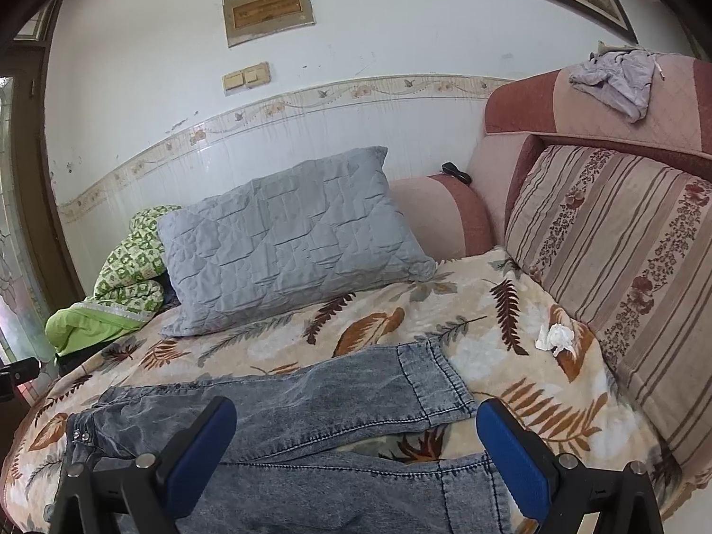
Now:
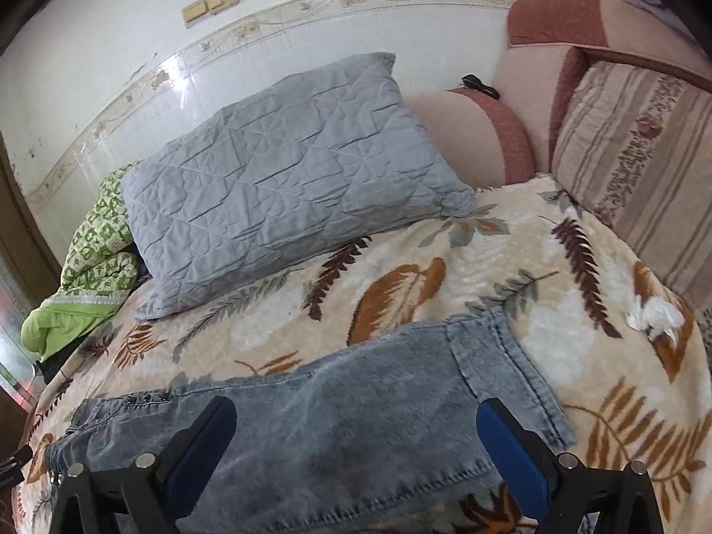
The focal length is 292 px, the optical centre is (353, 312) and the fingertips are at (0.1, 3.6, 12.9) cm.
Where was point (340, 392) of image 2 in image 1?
[325, 375]
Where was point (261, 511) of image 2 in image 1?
[269, 438]
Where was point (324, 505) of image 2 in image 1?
[311, 429]
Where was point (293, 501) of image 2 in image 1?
[292, 430]
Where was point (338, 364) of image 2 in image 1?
[325, 363]
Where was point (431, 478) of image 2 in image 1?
[377, 419]
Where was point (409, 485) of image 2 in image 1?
[363, 420]
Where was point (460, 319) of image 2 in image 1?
[407, 342]
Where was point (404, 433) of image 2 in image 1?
[362, 394]
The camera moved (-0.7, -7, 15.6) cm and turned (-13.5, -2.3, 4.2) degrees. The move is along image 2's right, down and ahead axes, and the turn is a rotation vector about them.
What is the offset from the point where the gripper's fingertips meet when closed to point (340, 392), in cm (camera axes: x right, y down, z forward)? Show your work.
Same point in image 1: (325, 375)
Lens distortion: small
Without the rotation = (325, 375) rotated by (13.5, 2.3, -4.2) degrees = (339, 307)
Parallax in y = 307 - 392 = -85 px
Pixels from centre = 307 - 312 = -5 px
Depth = (focal length × move down - pixels from centre × move ahead) / parallax = (292 × (-7) - (-5) × 15.6) / (-85) = (-2044 - (-78)) / (-85) = -1966 / (-85) = 23.1 cm
Right of the camera ≈ -1.1 cm
Down from the camera ≈ 6.5 cm
Offset = (right, down, depth) - fingertips = (-1.1, 6.5, 23.1) - (0.1, 3.6, 12.9) = (-1.2, 2.9, 10.2) cm
If I closed now, would that point be between the fingertips? no
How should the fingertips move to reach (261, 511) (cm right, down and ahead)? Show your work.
Same point in image 1: (269, 438)
Lens distortion: too large to triangulate
Depth by eye ≈ 16.4 cm
Right of the camera ≈ -6.6 cm
Down from the camera ≈ 14.1 cm
Offset = (right, down, depth) - fingertips = (-6.6, 14.1, 16.4) - (0.1, 3.6, 12.9) = (-6.7, 10.5, 3.5) cm
If I closed now, would that point be between the fingertips? no
